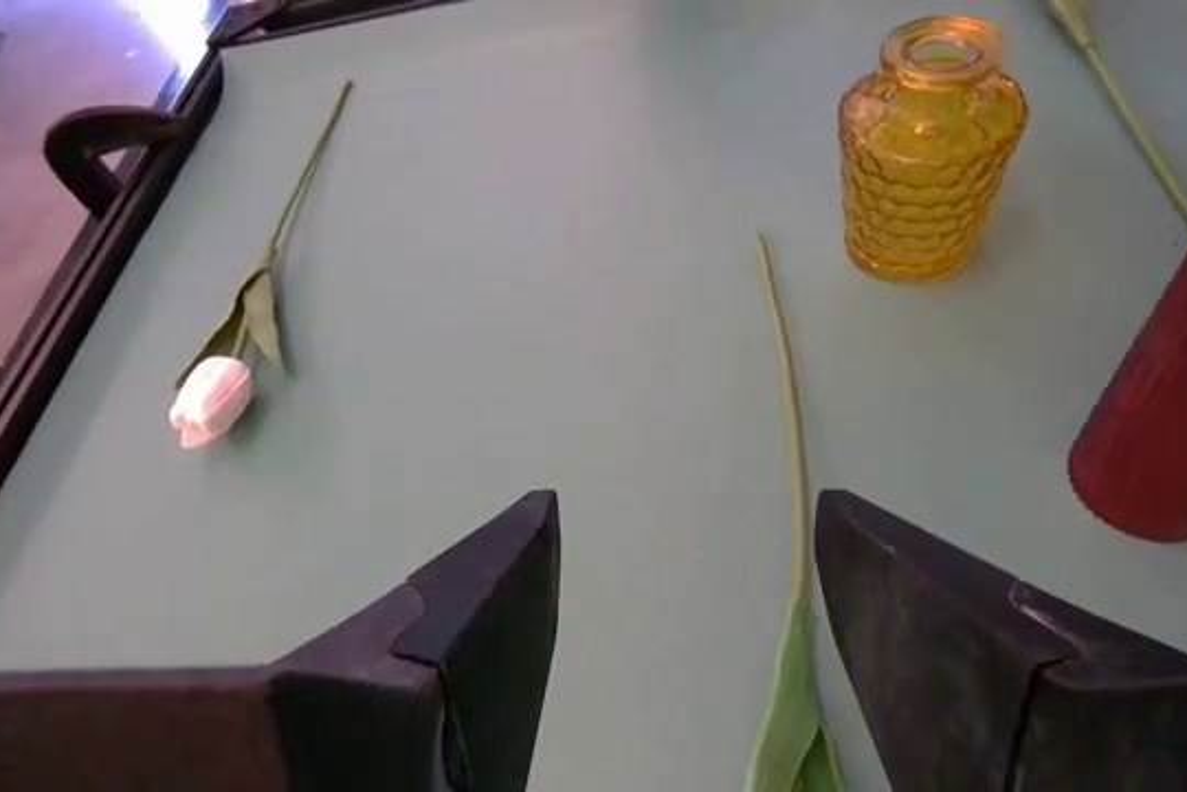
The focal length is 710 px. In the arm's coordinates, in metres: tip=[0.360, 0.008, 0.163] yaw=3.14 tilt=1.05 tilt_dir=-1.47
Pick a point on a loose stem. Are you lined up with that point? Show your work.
Loose stem: pixel (794, 419)
Where the gripper would land, going straight down: (744, 773)
Gap right in the image ≈ 0.037 m
Gap up in the image ≈ 0.133 m
Image right, in the arm's axes = (cos(yaw), sin(yaw)) = (cos(3.14), sin(3.14)) = (-1.000, 0.002)
Image up, in the arm's axes = (-sin(yaw), cos(yaw)) = (-0.002, -1.000)
Move = gap right * image right + gap up * image up = 0.037 * (-1.000, 0.002) + 0.133 * (-0.002, -1.000) = (-0.037, -0.133) m
New position = tip + move = (0.360, 0.008) + (-0.037, -0.133) = (0.323, -0.125) m
Distance to move = sqrt((-0.037)^2 + (-0.133)^2) = 0.138 m
Lined up (within 0.02 m)? 0.138 >= 0.02, so no
